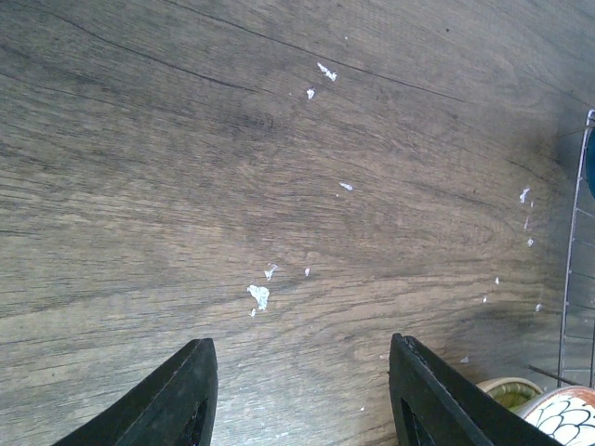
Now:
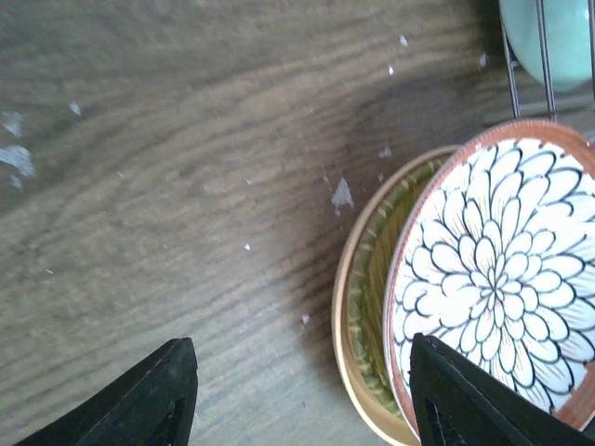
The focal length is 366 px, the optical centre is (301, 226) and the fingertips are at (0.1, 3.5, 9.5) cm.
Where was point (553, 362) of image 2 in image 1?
out of view
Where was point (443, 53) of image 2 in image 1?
[517, 296]
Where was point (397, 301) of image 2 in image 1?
out of view
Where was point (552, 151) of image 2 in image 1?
[589, 411]
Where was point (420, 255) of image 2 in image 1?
out of view
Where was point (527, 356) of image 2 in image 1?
out of view
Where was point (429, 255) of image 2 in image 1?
out of view
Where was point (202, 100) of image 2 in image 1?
[376, 288]
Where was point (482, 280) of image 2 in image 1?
out of view
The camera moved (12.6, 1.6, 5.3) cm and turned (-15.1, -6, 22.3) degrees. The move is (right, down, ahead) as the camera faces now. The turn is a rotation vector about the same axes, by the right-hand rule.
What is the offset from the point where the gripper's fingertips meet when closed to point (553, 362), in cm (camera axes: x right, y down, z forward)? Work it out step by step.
Same point in image 1: out of view, so can't triangulate
Depth by eye ≈ 25.1 cm
Right of the camera ≈ 17.6 cm
Down from the camera ≈ 9.5 cm
From the fingertips = (right, down, depth) − fingertips = (17.6, 9.5, 25.1) − (0.1, 3.5, 9.5) = (17.5, 6.0, 15.6) cm
Between the fingers? no
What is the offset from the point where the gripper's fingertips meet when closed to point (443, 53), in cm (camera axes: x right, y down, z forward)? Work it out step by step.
Same point in image 1: (517, 296)
Lens distortion: small
Without the rotation = (517, 296) rotated by (15.1, 6, -22.3) degrees = (568, 100)
Shift in x = 568 − 443 = 125 px
Pixels from centre = 568 − 301 = 267 px
Depth = (focal length × move right − pixels from centre × move ahead) / shift = (366 × 12.6 − 267 × 5.3) / 125 = (4611.6 − 1415.1) / 125 = 3196.5 / 125 = 25.6 cm
Right of the camera ≈ 10.1 cm
Down from the camera ≈ -12.2 cm
From the fingertips = (right, down, depth) − fingertips = (10.1, -12.2, 25.6) − (0.1, 3.5, 9.5) = (10.0, -15.7, 16.1) cm
Between the fingers? no
